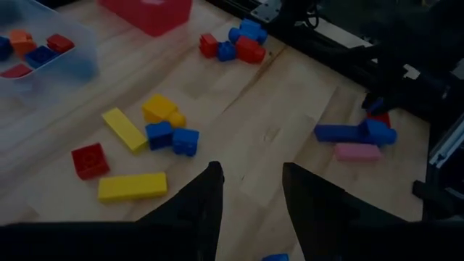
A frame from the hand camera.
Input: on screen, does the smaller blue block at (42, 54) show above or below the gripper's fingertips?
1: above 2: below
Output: 1
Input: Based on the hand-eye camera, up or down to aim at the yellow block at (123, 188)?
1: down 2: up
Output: 1
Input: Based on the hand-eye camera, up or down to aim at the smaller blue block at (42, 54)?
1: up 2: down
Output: 1
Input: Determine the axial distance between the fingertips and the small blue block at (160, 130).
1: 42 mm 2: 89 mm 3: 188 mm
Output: 3
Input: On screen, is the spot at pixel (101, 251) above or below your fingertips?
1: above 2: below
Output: 2
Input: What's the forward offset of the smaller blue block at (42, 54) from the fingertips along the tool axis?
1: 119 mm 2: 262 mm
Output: 2
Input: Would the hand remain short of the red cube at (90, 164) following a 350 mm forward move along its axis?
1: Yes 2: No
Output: 2
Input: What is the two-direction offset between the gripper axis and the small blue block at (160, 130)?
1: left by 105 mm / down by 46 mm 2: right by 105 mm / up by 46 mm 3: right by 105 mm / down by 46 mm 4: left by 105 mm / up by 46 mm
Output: 1
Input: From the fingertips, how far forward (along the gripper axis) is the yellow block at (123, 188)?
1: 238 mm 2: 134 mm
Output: 2
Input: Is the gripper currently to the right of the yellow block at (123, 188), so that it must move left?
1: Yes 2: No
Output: 1
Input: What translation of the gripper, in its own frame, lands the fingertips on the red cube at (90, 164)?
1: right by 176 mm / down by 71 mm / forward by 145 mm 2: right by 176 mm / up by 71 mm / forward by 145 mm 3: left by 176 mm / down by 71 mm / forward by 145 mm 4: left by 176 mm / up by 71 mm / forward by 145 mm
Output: 3
